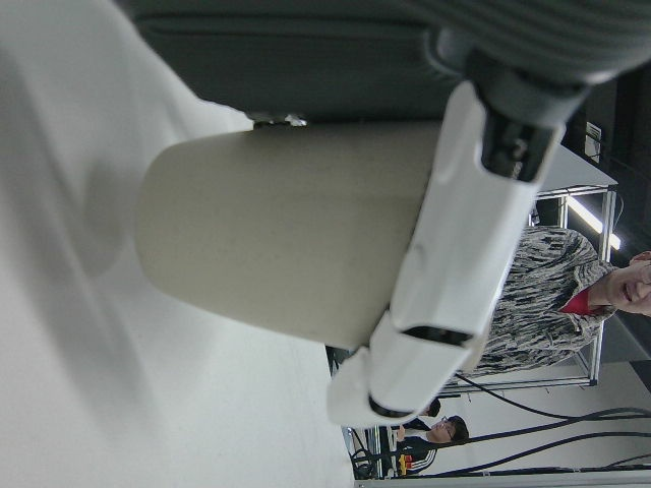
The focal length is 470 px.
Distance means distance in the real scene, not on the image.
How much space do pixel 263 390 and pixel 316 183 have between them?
231 millimetres

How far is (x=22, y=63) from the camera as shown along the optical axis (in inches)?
5.20

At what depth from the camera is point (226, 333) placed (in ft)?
0.84

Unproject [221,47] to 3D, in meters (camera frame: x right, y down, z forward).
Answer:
(-0.018, -0.033, 0.081)

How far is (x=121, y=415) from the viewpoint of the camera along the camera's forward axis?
0.522ft

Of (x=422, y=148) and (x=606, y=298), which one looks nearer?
(x=422, y=148)

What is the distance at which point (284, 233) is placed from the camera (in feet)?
0.36

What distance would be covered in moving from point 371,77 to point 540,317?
153.9 centimetres

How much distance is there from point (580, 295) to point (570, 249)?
143mm

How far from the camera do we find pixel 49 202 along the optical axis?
5.39 inches

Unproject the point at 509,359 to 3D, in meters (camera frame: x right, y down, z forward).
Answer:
(0.580, 0.375, 1.499)

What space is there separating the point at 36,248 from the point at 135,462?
84 mm

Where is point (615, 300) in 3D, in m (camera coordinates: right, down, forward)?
(0.819, 0.166, 1.332)

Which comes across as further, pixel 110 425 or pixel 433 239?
pixel 110 425

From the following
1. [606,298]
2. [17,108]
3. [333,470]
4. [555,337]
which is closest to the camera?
[17,108]

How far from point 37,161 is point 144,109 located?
7.1 centimetres

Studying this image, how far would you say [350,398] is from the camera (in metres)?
0.11

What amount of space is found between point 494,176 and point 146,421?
156 millimetres

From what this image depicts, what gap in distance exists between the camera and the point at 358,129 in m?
0.11

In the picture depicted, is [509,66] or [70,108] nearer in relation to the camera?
[509,66]

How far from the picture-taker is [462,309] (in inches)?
3.31

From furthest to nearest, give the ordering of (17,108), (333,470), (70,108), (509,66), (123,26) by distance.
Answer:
(333,470), (123,26), (70,108), (17,108), (509,66)

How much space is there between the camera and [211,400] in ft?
0.75
